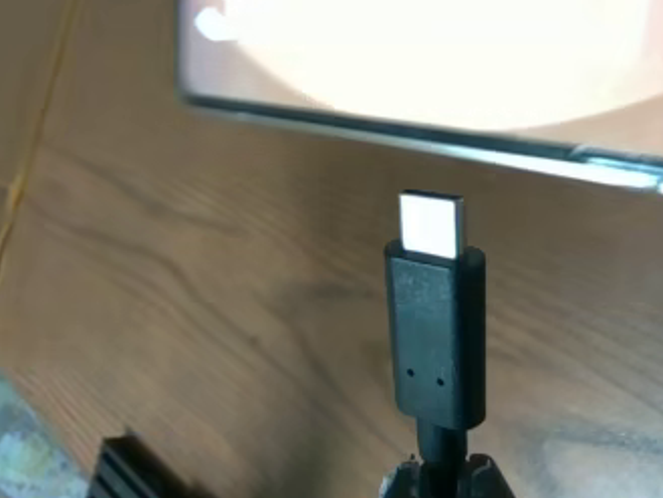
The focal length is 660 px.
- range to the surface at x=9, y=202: 813 mm
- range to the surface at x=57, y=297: 708 mm
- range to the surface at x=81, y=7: 773 mm
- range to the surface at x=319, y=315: 434 mm
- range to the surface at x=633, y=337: 284 mm
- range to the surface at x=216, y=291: 518 mm
